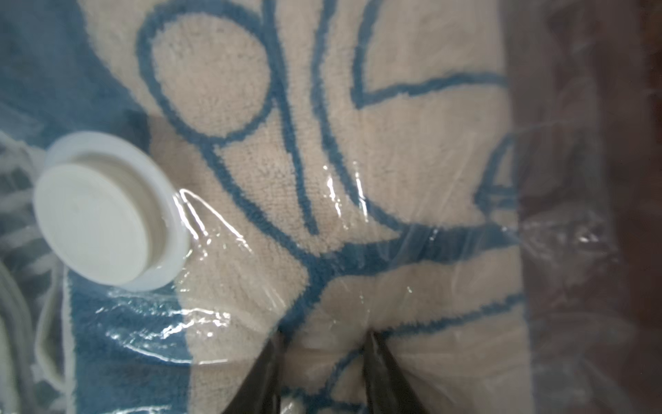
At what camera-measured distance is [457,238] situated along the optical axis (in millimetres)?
87

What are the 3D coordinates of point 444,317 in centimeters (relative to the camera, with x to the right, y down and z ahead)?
(4.8, 4.0, 9.2)

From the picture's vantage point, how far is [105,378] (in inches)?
3.87

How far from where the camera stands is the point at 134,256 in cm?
7.5

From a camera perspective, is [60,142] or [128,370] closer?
[60,142]

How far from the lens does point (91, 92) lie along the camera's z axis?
3.07 inches

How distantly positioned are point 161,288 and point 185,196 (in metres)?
0.039

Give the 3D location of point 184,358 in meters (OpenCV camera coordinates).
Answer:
(-0.058, 0.058, 0.097)

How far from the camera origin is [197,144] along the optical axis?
0.080 metres

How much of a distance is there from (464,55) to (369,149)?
1.61 inches

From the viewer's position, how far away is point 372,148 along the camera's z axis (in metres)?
0.080

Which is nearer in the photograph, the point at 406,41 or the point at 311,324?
the point at 406,41

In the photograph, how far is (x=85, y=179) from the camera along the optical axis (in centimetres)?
6.9

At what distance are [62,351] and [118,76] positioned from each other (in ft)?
0.351

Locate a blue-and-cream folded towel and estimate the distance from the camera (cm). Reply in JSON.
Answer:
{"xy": [394, 143], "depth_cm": 8.0}

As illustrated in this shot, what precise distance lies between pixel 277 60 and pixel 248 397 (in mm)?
92

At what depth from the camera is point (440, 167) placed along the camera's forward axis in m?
0.081
